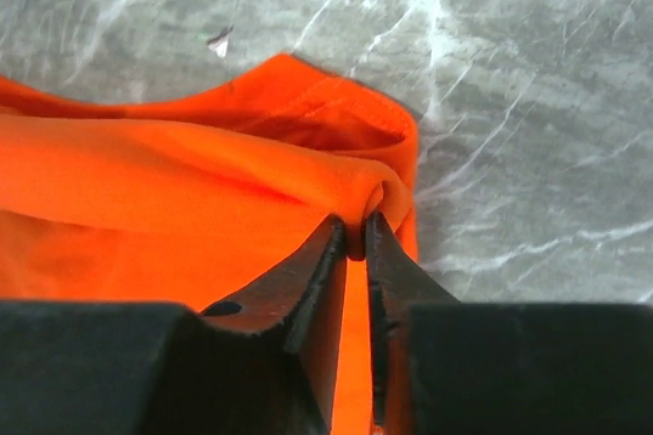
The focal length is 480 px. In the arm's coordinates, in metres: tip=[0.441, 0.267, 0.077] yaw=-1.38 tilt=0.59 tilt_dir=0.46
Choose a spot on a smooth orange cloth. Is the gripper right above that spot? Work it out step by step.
Smooth orange cloth: at (173, 201)
Where the gripper would land: (360, 215)
Gap right in the image ≈ -0.074 m
Gap up in the image ≈ -0.005 m, after correcting for the viewing angle (in raw pixels, the point is above the landing spot)
Image right, in the arm's axes = (cos(yaw), sin(yaw)) = (cos(-1.38), sin(-1.38)) = (0.190, -0.982)
Image up, in the arm's axes = (-sin(yaw), cos(yaw)) = (0.982, 0.190)
Move = gap right · image right + gap up · image up = -0.074 · (0.190, -0.982) + (-0.005) · (0.982, 0.190) = (-0.019, 0.072) m
Target = tip + move = (0.441, 0.267) + (-0.019, 0.072) = (0.422, 0.339) m
Distance to move = √((-0.019)² + 0.072²) = 0.074 m
Lined up (within 0.02 m)? 0.074 ≥ 0.02, so no
